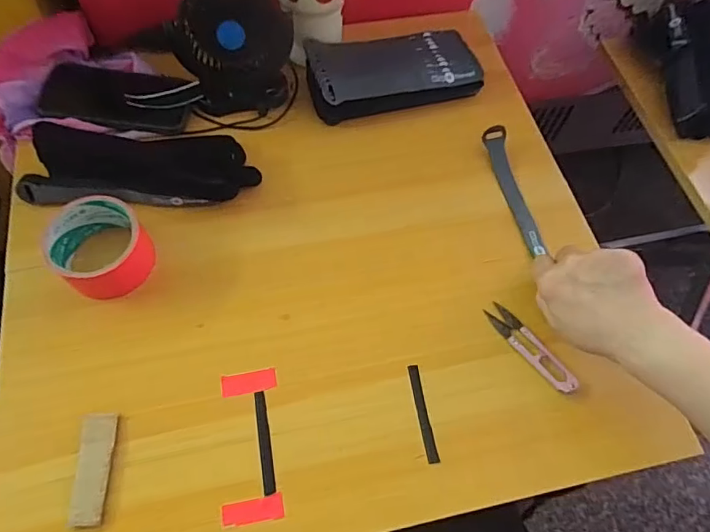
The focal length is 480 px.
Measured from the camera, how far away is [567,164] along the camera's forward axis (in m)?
1.284

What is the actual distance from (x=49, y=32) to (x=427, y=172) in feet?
1.514

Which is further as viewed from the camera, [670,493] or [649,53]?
[670,493]

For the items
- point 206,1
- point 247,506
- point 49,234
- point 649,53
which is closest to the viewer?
point 247,506

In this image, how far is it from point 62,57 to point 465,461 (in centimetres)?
61.8

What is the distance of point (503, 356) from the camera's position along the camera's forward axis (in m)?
0.450

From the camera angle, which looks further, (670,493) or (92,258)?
(670,493)

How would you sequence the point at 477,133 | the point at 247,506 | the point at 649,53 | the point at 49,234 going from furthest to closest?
the point at 649,53
the point at 477,133
the point at 49,234
the point at 247,506

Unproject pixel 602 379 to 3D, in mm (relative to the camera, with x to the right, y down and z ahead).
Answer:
(224, 103, 442)

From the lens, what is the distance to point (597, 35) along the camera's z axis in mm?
775

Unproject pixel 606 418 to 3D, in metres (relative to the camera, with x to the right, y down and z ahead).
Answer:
(0.223, 0.137, 0.434)

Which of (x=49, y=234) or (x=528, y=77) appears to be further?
(x=528, y=77)

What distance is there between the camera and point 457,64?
588 millimetres

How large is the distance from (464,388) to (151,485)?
0.281m

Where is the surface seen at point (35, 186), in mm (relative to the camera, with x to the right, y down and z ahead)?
(-330, -81, 487)

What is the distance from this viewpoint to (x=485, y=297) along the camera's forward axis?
48.6 centimetres

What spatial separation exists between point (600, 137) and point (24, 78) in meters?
1.146

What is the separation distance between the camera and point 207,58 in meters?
0.528

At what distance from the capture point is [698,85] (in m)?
0.622

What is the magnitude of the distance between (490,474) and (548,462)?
0.052 meters

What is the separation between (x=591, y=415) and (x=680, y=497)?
0.734 m

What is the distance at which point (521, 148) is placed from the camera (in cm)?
56.3

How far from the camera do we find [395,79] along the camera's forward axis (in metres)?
0.569
